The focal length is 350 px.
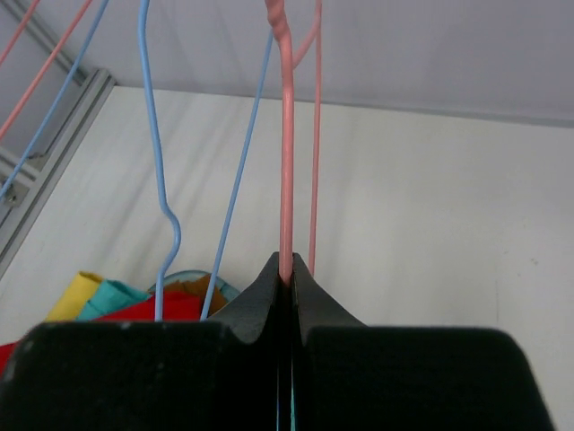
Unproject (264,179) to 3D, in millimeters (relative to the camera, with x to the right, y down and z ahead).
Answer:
(-46, -66, 600)

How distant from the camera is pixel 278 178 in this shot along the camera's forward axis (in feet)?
1.953

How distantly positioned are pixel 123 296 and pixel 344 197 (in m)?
0.340

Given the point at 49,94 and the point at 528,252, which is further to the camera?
the point at 49,94

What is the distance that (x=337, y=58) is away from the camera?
0.572 meters

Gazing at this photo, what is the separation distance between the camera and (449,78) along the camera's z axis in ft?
1.793

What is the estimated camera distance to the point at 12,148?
679 mm

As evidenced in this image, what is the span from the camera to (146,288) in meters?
0.550

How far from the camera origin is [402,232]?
1.668ft

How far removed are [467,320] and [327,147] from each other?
1.112 ft

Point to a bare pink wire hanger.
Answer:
(285, 162)

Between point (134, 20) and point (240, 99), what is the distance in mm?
229

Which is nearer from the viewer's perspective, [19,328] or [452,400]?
[452,400]

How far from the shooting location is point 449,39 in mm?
490

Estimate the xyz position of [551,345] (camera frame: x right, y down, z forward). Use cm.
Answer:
(30.6, 15.0, 40.8)

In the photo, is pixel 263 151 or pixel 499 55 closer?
pixel 499 55

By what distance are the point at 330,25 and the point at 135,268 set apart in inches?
19.18

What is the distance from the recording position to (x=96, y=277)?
1.372 ft
